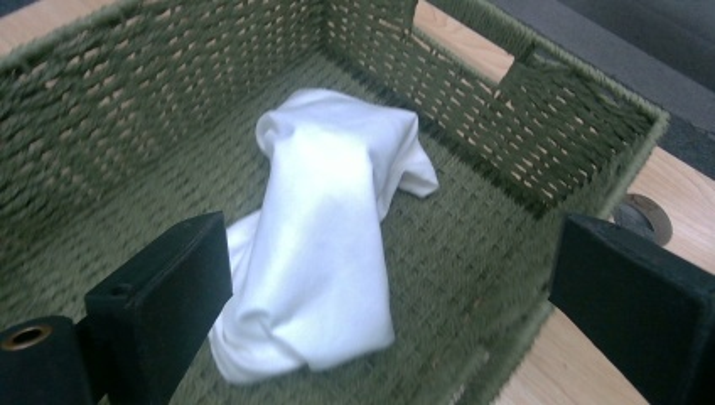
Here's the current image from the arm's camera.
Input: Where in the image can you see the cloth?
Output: 329,235
